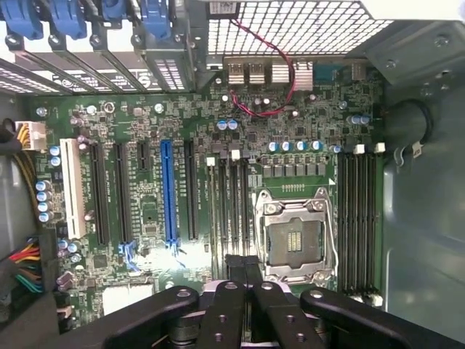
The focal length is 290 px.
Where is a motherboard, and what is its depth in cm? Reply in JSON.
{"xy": [163, 185], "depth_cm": 25.1}
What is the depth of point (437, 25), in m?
0.150
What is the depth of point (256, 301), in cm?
10.0
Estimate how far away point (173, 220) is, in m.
0.254
